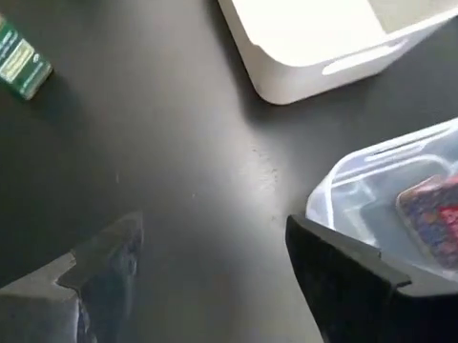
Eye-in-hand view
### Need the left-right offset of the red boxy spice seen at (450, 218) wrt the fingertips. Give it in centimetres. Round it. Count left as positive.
-16

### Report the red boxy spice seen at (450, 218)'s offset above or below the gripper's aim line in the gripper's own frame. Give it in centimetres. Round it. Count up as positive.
-4

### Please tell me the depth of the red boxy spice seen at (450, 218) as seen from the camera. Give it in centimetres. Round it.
20

